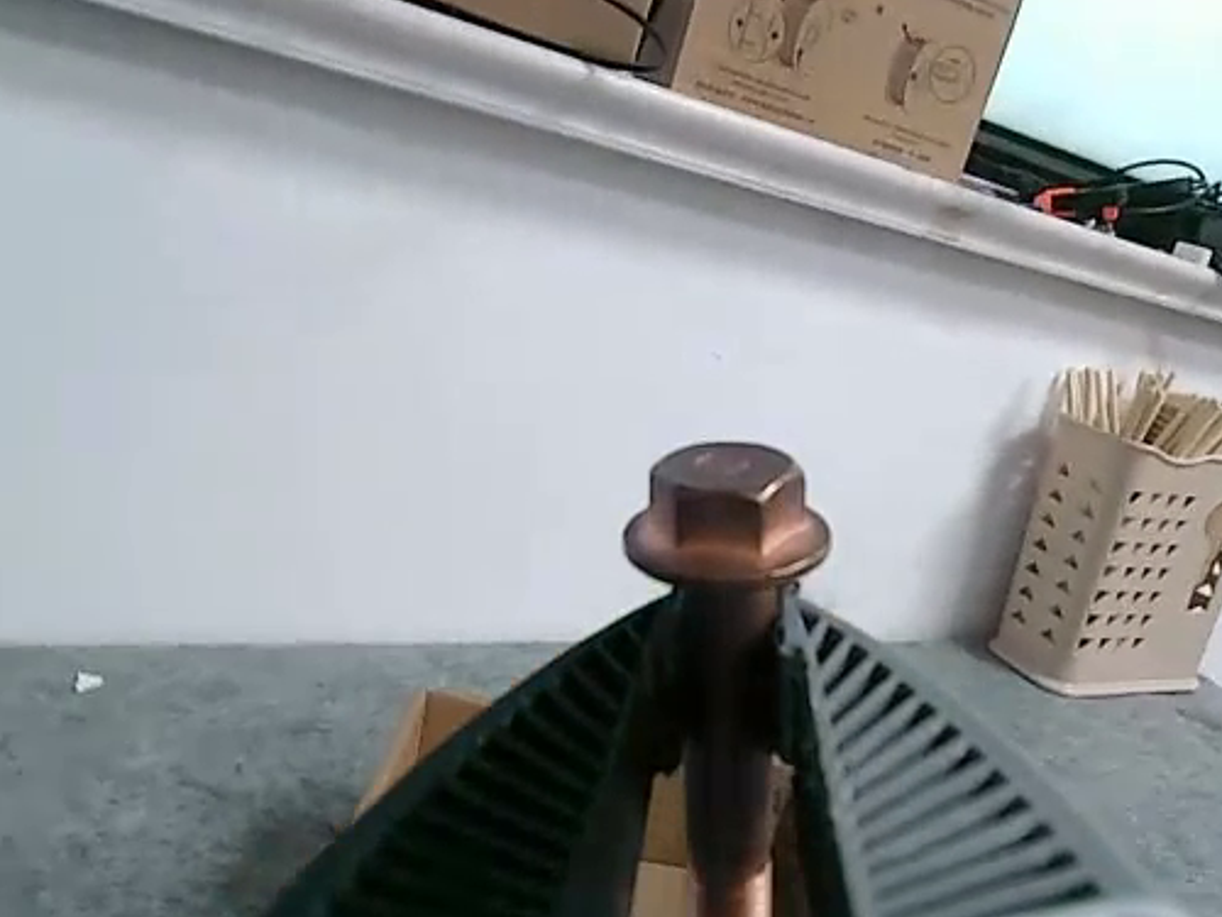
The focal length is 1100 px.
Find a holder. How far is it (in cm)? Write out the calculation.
Location: (1132, 563)
Endpoints: (1093, 695), (1163, 453)
Apparent size = sqrt((1163 - 1093)^2 + (695 - 453)^2) = 252 px
True size ≈ 16.1 cm
Depth = focal length * true size / apparent size = 1100 * 16.1 / 252 = 70.3 cm
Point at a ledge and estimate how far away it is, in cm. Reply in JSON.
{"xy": [475, 84], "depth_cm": 43.0}
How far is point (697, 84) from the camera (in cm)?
48.4
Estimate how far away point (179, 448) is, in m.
0.439
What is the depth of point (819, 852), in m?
0.090
